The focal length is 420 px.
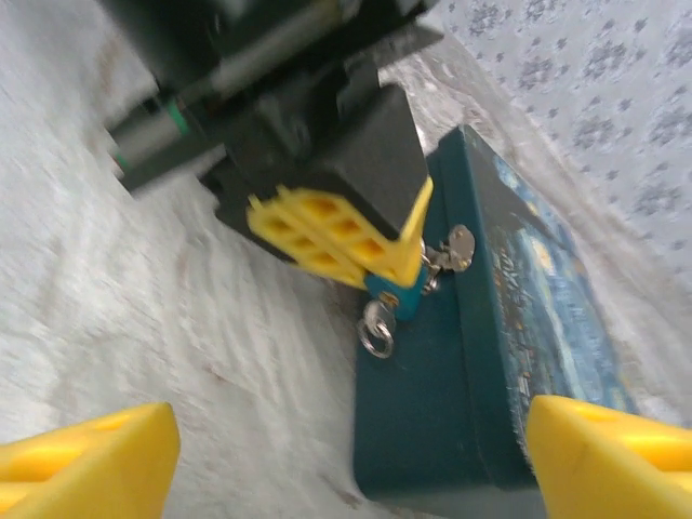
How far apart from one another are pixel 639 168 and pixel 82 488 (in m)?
0.632

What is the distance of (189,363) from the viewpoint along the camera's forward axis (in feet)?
0.646

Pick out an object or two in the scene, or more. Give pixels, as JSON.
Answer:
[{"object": "little metal ring", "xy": [380, 329]}]

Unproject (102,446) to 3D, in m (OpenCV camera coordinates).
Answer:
(-0.042, 0.032, 0.071)

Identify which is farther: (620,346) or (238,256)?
(620,346)

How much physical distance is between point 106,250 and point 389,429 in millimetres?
161

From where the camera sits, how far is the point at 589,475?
0.234ft

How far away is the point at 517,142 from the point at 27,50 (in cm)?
47.4

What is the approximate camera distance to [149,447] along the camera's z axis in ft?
0.270

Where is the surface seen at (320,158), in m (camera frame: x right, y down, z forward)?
(-0.007, -0.026, 0.108)

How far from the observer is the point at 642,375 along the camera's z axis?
1.169ft

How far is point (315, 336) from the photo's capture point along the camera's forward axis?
235 mm

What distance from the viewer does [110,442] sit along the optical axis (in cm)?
7.2

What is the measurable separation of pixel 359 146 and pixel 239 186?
1.47 inches

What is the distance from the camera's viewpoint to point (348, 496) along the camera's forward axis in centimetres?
19.6

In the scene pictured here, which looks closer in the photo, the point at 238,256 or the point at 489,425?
the point at 489,425

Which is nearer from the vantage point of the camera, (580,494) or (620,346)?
(580,494)

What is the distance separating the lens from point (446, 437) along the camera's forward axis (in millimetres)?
151
